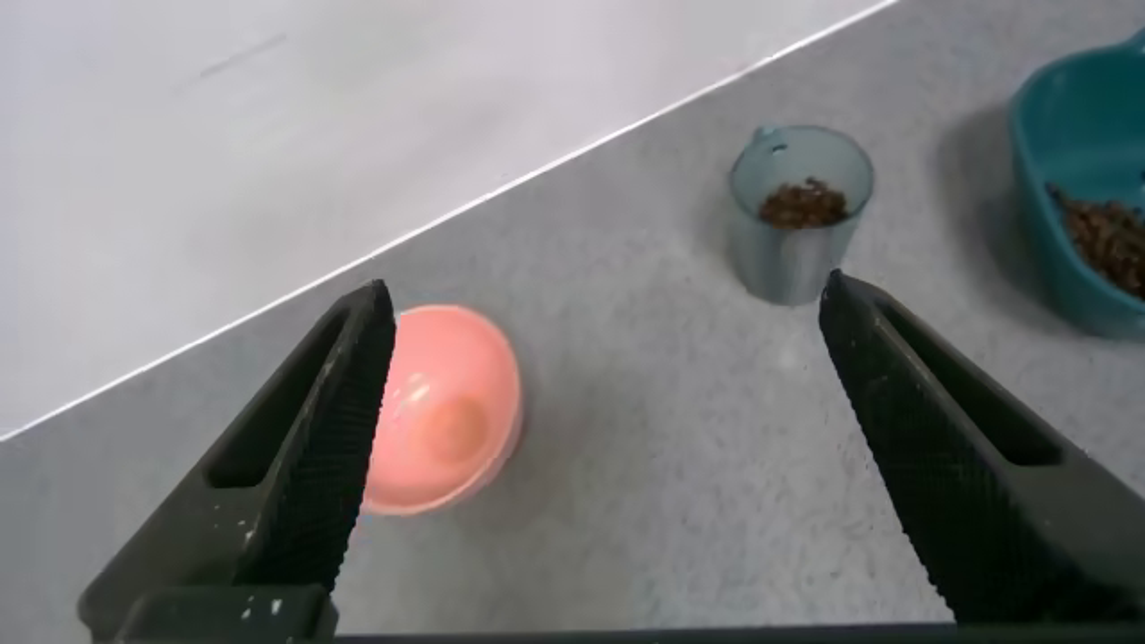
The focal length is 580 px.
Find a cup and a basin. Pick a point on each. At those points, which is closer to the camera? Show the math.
Cup: pixel (798, 233), depth ≈ 33.9 cm
Basin: pixel (1074, 204), depth ≈ 40.6 cm
Compare the depths: 33.9 < 40.6
Answer: cup
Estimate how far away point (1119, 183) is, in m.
0.41
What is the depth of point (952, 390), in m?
0.08
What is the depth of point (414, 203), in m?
0.54
